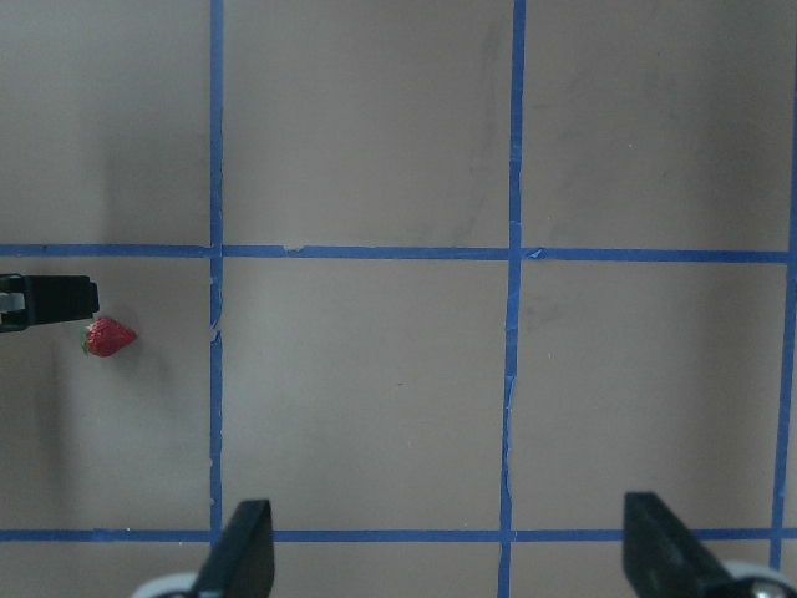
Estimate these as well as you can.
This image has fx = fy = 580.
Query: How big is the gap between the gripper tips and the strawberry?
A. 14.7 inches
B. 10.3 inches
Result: A
